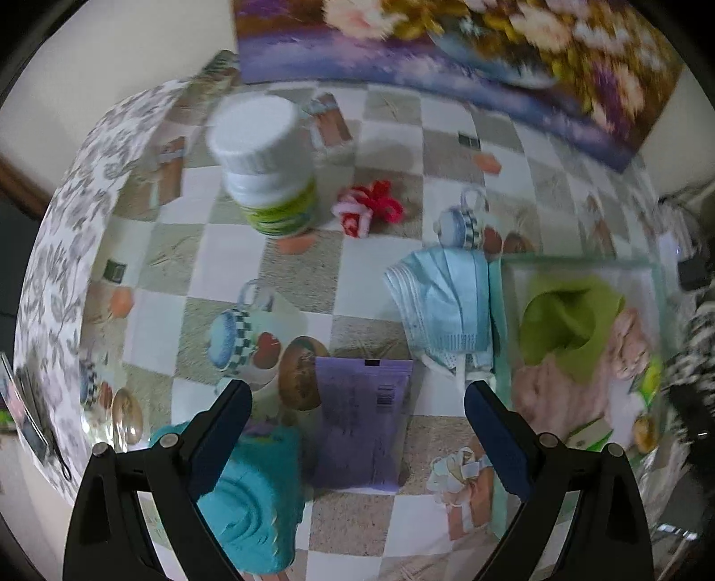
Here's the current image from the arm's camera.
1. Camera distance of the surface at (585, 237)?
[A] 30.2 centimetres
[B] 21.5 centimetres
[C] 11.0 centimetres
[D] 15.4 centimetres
[B]
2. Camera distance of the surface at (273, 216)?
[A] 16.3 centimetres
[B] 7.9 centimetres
[A]
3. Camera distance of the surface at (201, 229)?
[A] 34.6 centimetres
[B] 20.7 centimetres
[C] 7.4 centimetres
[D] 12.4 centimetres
[B]
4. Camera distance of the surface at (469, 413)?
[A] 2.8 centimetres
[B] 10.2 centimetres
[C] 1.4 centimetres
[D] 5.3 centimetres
[B]
